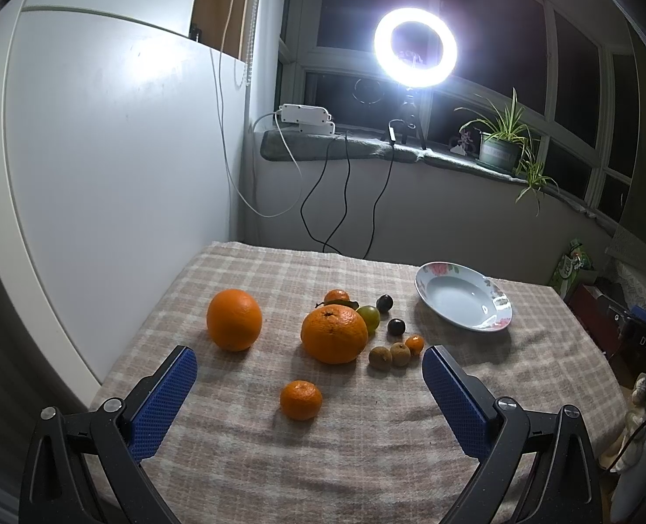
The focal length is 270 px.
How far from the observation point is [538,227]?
0.734 meters

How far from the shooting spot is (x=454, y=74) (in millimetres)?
1115

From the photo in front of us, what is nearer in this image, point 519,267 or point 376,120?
point 519,267

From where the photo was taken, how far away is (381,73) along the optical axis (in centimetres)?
115.2

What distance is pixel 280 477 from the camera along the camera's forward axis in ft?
0.567

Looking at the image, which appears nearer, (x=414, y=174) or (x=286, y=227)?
(x=414, y=174)

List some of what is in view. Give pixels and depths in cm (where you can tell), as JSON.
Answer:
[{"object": "checked tablecloth", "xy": [359, 469], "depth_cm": 18.7}, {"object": "white cabinet wall", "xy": [96, 176], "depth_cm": 20.2}, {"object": "green grape", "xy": [370, 317]}, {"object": "bigger orange", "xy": [334, 335], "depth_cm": 27.5}, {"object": "big orange", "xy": [233, 320], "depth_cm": 27.2}, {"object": "small mandarin", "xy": [300, 400], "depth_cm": 22.0}]

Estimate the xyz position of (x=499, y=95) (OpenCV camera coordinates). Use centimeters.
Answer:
(105.8, -98.8, 111.2)

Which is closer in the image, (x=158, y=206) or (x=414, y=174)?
(x=158, y=206)

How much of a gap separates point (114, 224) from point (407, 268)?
1.599ft

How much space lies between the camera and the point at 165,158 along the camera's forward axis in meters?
0.336

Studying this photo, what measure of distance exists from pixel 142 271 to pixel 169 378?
1.042ft

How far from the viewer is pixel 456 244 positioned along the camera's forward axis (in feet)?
2.595

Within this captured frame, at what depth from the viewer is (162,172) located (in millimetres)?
337

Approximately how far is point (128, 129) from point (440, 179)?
0.733 meters

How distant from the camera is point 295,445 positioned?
20.3 cm

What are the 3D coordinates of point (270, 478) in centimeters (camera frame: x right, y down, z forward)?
(-4.2, 18.4, 17.1)

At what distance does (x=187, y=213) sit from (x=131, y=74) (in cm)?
27.4
